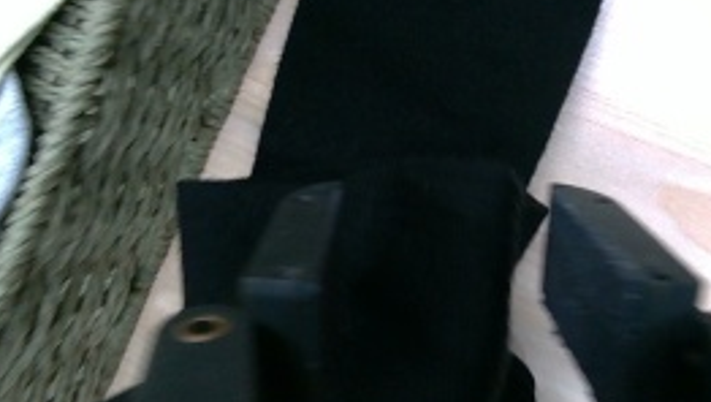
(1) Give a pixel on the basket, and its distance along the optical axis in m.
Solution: 131,74, 0.13 meters
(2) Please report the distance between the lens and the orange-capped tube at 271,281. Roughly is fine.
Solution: no orange-capped tube visible
